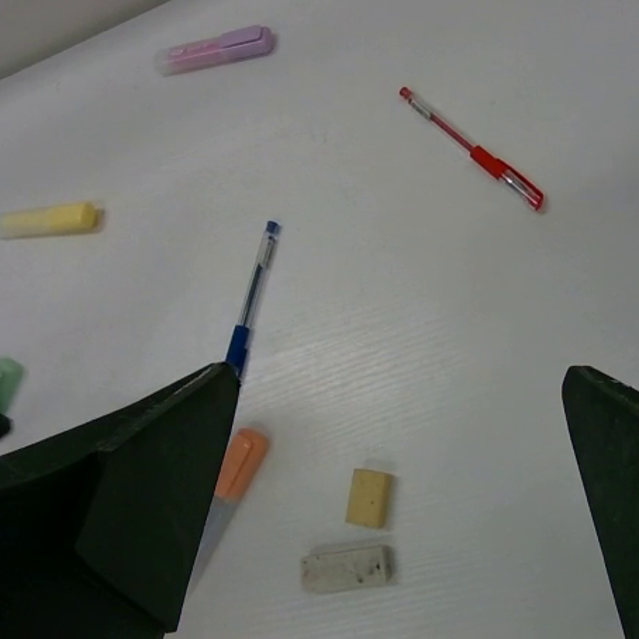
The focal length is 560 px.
Question: I want to add a text label beside the orange-capped highlighter at (247, 452) on its side facing the gripper. Should it go to the left or right of the orange-capped highlighter at (247, 452)?
Answer: right

Question: Suppose a gust pushed the yellow highlighter at (73, 217) leftward in the camera's view. Would that bring it nearer to the orange-capped highlighter at (247, 452) side to side?
Answer: no

Question: Suppose the image is mirrored top-to-bottom; is the orange-capped highlighter at (247, 452) then positioned lower in it than the yellow highlighter at (73, 217)?
Answer: no

Question: If a level laser beam moves upward across the image from its bottom, which of the yellow highlighter at (73, 217) or the orange-capped highlighter at (247, 452) does it cross first?
Answer: the orange-capped highlighter

Question: Should someone push the yellow highlighter at (73, 217) leftward, as the camera sees it, to bring it within the gripper's reach?
Answer: no

